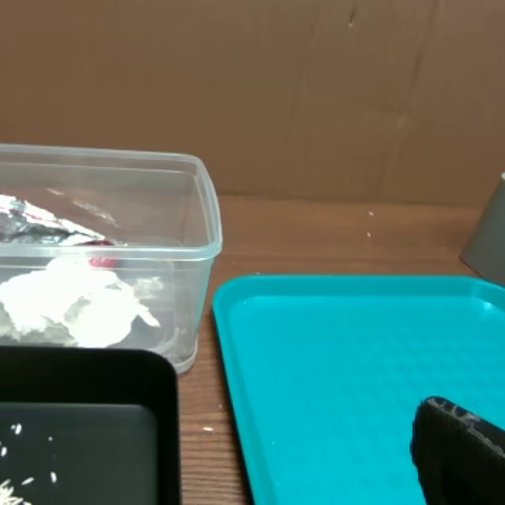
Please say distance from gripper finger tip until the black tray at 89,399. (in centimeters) 21.9 centimeters
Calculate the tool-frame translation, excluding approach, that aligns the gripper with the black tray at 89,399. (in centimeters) left 7.0 centimeters and down 14.1 centimeters
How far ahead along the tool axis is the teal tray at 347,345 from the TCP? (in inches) 9.0 inches
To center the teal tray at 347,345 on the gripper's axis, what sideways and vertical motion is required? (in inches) right 4.8 inches and down 6.2 inches
